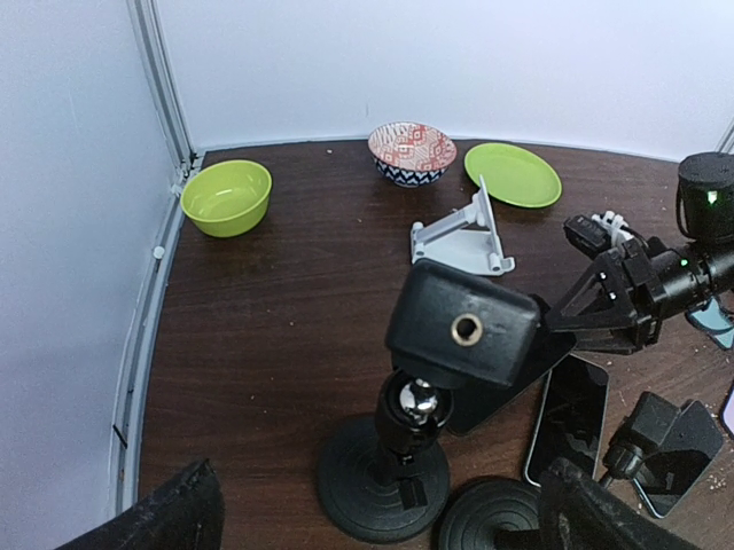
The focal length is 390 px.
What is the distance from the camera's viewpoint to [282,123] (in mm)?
578

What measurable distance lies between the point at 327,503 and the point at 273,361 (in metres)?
0.15

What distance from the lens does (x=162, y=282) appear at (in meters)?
0.41

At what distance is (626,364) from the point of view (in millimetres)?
370

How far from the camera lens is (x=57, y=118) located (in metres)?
0.26

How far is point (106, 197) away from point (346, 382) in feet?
1.13

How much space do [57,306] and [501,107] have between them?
26.92 inches

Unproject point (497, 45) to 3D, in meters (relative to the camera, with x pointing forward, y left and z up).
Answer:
(0.498, -0.186, 0.374)

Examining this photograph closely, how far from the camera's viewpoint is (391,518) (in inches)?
10.45

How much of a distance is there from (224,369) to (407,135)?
0.40 meters

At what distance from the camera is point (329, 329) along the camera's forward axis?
38.4cm

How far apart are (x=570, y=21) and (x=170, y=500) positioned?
70.4 cm

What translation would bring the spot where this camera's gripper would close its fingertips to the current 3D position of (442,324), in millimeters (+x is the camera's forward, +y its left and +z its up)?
(1, -15, 44)

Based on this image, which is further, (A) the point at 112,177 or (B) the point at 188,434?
(A) the point at 112,177

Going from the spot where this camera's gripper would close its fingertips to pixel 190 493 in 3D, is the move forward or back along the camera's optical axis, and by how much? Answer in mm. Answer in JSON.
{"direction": "back", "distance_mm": 17}

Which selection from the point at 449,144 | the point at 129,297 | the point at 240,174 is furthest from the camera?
the point at 449,144

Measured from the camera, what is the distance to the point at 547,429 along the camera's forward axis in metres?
0.32

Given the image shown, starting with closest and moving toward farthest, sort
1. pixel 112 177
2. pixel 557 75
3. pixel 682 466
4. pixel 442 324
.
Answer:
pixel 442 324 → pixel 682 466 → pixel 112 177 → pixel 557 75

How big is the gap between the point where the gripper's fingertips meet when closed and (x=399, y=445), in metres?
0.06

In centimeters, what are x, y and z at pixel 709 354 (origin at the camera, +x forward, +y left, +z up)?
(37.8, -44.5, -9.1)

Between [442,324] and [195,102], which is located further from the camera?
[195,102]

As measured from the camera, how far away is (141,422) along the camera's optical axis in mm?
313

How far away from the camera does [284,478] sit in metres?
0.29

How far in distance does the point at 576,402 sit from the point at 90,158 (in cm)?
57.3

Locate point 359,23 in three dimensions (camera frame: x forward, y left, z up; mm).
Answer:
(461, 24, 374)

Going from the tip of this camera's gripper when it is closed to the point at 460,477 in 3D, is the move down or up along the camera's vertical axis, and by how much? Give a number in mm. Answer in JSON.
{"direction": "down", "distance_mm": 113}
